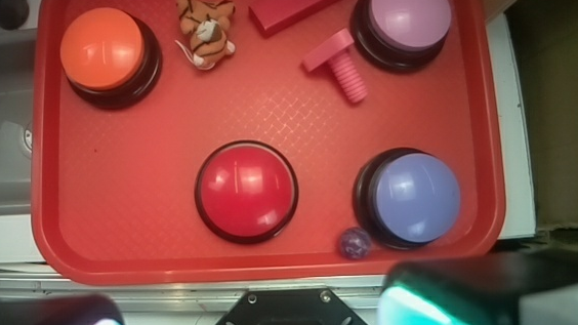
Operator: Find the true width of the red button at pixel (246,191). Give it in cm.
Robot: Roughly 8.4 centimeters.
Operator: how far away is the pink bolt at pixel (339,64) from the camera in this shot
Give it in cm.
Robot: The camera is 28.8 centimeters from the pink bolt at pixel (339,64).
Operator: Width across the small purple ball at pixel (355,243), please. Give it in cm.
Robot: Something like 2.7 centimeters.
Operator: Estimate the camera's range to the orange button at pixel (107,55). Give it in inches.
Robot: Around 10.6 inches.
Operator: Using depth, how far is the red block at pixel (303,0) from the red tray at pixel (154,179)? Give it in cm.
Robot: Straight line: 20.7 centimeters.
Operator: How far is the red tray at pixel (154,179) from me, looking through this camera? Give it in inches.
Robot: Roughly 11.6 inches.
